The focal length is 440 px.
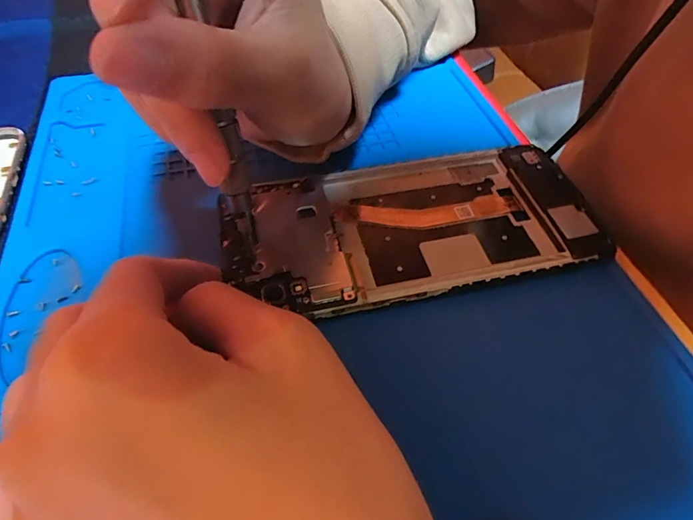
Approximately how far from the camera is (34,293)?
15.8 centimetres

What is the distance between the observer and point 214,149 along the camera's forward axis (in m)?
0.121

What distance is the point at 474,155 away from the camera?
0.204m

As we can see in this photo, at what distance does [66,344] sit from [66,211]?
128mm

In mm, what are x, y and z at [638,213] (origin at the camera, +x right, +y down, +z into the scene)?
(174, -28, 260)

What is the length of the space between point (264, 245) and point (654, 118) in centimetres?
23.0

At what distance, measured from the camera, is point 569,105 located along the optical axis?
0.557m

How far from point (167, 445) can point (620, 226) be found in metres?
0.286

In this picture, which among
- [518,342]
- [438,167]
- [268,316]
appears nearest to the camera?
[268,316]

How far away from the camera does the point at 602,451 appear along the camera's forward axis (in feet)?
0.431

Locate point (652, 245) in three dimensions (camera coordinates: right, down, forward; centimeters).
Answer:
(17.5, -0.8, 25.1)

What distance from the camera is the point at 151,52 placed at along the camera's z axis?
3.44 inches

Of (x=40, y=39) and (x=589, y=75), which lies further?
(x=589, y=75)

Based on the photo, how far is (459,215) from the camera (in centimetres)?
18.3

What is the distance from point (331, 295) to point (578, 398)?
0.086m

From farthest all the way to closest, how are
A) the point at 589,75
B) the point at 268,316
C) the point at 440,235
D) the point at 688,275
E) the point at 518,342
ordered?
the point at 589,75
the point at 688,275
the point at 440,235
the point at 518,342
the point at 268,316

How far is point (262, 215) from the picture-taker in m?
0.175

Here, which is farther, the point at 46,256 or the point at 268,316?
the point at 46,256

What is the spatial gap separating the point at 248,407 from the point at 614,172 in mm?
282

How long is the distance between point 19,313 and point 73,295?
0.057ft

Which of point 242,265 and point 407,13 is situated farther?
point 407,13

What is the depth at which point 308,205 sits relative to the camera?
0.178m

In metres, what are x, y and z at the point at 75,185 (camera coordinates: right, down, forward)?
(-0.120, -0.033, 0.193)
